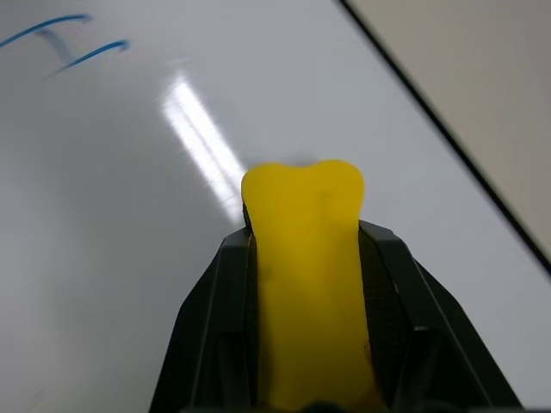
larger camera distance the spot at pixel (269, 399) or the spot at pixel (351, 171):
spot at pixel (351, 171)
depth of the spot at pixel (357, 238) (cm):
9.1
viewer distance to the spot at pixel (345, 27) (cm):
13.3
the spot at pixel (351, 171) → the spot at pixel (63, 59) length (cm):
11.1
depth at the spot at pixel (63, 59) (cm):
12.3
